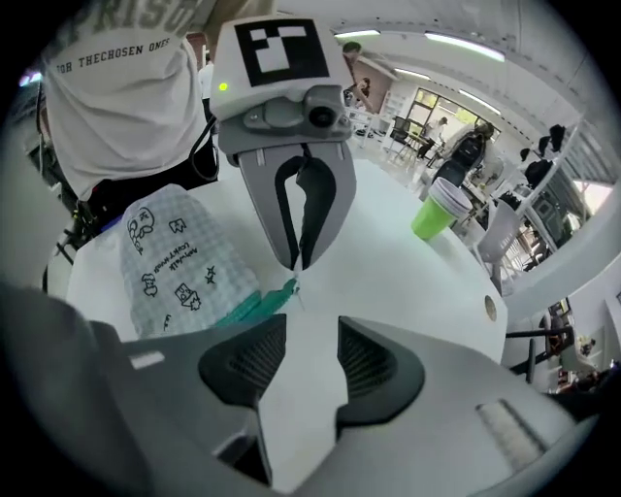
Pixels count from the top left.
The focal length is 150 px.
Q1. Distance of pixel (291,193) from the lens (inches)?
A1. Close to 9.4 in.

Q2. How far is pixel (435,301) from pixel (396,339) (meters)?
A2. It's about 0.168 m.

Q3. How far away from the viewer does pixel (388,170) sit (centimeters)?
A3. It's roughly 235.4 cm from the lens.

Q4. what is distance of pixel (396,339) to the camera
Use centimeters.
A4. Close to 6.5 cm.

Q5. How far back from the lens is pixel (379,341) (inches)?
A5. Estimated at 2.6 in.

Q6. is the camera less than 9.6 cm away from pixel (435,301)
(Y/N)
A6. N

